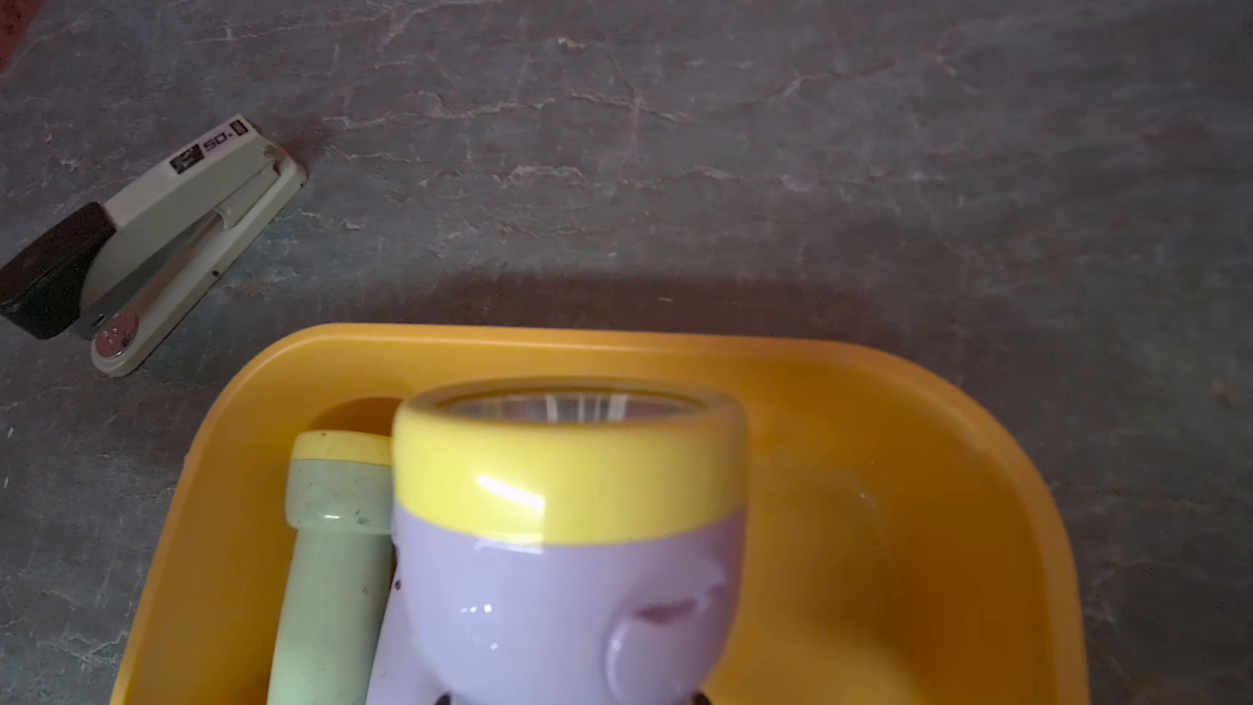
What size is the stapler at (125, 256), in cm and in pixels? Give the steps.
True span ≈ 14.1 cm
Edge pixels: (51, 338), (250, 121)
Span in the image = √((250 − 51)² + (338 − 121)²) = 294 px
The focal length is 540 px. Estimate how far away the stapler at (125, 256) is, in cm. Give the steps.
Distance = focal length × true span ÷ span in the image = 540 × 14.1 ÷ 294 = 25.9 cm
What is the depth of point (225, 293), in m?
0.295
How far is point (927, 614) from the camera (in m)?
0.157
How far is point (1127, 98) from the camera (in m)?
0.194
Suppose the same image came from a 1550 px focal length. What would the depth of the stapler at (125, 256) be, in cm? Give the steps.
Distance = focal length × true span ÷ span in the image = 1550 × 14.1 ÷ 294 = 74.3 cm
